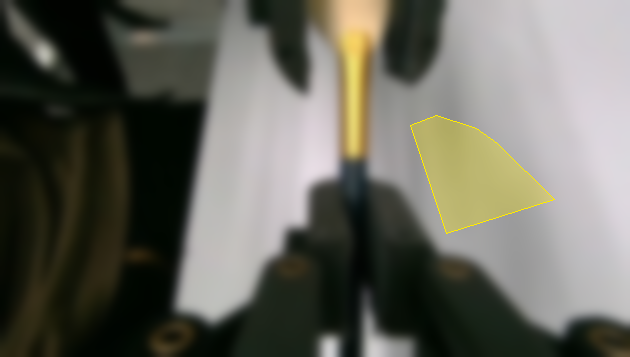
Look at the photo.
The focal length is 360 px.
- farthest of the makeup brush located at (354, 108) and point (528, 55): Point (528, 55)
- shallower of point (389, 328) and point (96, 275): Point (389, 328)
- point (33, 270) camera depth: 24.8 centimeters
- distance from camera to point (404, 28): 8.4 centimeters
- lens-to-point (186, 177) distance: 34.5 centimeters
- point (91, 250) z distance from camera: 27.8 centimeters
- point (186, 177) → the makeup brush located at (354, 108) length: 28.5 centimeters
